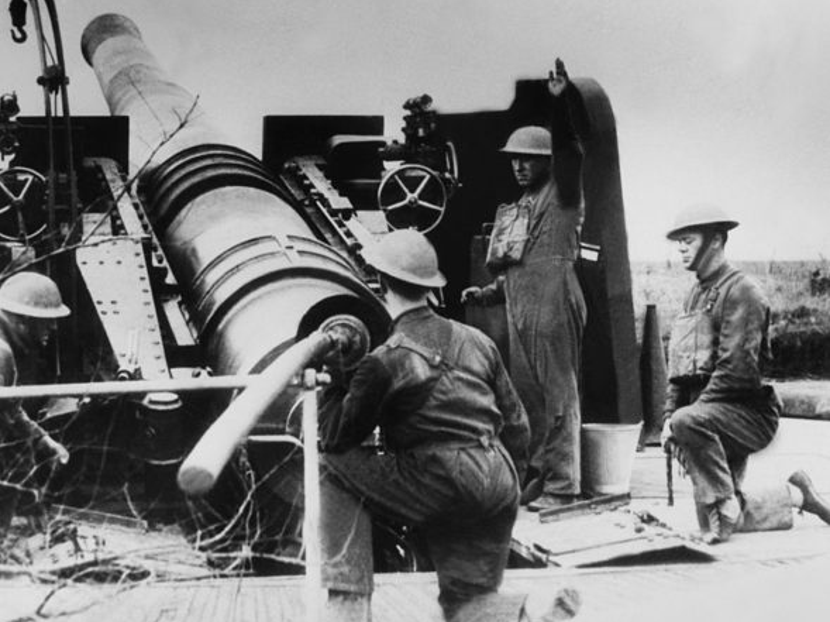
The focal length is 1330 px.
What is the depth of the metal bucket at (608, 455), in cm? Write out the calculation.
Edges: (611, 423), (611, 495)
Physical span ≈ 34.2 cm
Span in the image = 495 - 423 = 72 px
Depth = focal length · physical span / span in the image = 1330 · 34.2 / 72 = 631.8 cm
